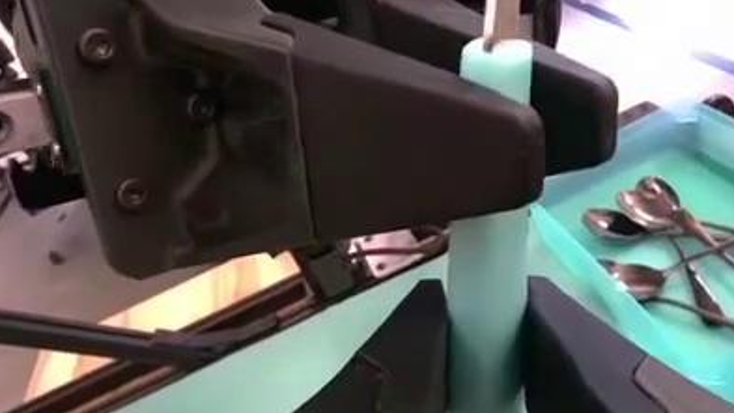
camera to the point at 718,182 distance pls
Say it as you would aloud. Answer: twenty-one inches
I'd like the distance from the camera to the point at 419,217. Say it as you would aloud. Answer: three inches
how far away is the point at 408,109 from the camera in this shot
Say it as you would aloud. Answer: three inches
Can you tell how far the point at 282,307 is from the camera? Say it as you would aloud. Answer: twenty-five inches
